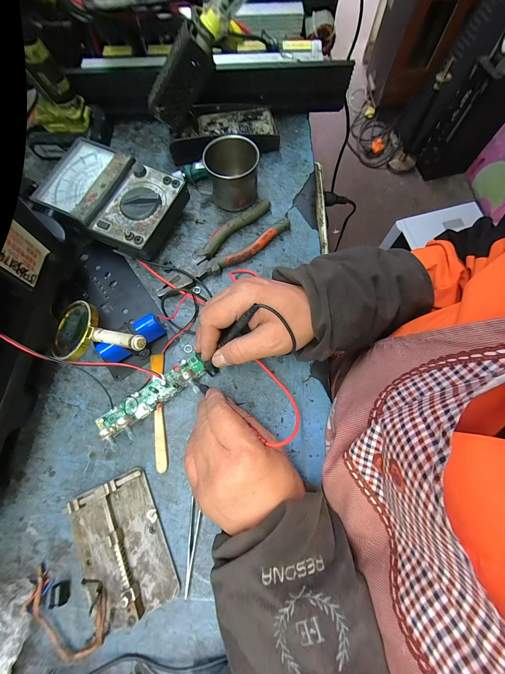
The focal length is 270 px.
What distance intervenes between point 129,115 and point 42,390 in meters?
0.434

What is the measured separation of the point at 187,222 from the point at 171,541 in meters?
0.377

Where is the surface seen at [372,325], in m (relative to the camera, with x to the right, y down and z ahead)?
(0.123, -0.012, 0.273)

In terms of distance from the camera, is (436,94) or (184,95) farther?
(436,94)

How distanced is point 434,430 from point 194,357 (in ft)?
0.794

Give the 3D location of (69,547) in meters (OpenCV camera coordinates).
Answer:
(-0.181, 0.208, 0.264)

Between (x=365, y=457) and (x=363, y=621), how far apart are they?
0.101m

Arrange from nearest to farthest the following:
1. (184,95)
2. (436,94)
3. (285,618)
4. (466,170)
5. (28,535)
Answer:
(285,618) < (28,535) < (184,95) < (436,94) < (466,170)

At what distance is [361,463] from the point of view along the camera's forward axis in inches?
7.53

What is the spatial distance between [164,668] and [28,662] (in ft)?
0.399

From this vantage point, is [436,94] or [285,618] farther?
[436,94]

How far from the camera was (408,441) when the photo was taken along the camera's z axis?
142mm

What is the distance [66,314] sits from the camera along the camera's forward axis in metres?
0.314

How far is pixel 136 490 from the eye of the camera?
27.4 cm

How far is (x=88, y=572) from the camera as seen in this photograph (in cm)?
25.3

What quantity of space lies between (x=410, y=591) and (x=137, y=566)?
0.234 metres

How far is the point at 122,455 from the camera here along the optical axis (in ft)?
0.942

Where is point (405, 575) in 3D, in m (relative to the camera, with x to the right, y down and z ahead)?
(0.095, 0.149, 0.166)

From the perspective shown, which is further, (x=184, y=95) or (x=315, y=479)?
(x=184, y=95)

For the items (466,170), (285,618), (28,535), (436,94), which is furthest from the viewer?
(466,170)

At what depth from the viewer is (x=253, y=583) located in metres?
0.185

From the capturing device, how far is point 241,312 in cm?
24.3

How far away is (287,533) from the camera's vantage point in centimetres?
19.1
